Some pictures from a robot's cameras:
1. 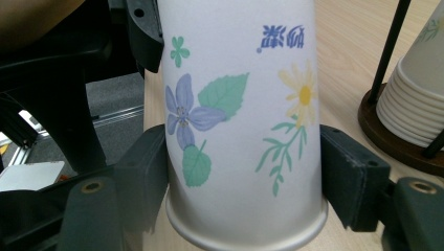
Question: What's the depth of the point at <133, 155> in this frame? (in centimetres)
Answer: About 6.7 cm

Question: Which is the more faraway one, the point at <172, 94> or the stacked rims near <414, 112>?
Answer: The stacked rims near <414, 112>

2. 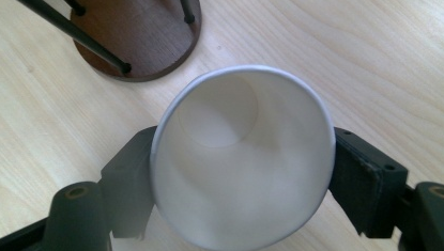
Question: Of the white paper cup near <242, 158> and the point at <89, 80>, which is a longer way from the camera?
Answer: The point at <89, 80>

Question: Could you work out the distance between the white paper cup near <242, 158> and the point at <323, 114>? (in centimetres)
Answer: About 6.6 cm

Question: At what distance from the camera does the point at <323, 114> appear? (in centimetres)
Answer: About 8.1 cm

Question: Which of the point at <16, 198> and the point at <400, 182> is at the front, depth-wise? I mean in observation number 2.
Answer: The point at <400, 182>

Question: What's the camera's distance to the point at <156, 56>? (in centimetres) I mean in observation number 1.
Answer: About 7.7 cm

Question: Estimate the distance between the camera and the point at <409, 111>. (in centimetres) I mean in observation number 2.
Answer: About 18.3 cm

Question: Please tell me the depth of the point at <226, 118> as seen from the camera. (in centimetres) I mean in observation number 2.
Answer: About 14.6 cm

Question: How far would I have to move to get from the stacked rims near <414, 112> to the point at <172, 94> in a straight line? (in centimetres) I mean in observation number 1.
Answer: About 18.3 cm

